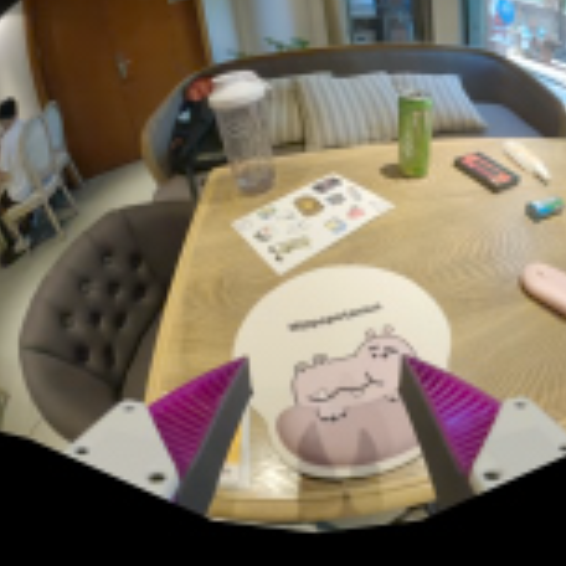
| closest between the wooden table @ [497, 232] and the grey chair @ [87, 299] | the wooden table |
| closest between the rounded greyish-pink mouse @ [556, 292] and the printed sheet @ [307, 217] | the rounded greyish-pink mouse |
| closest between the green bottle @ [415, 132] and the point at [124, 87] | the green bottle @ [415, 132] |
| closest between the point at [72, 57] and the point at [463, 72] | the point at [463, 72] |
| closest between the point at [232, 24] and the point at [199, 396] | the point at [199, 396] |
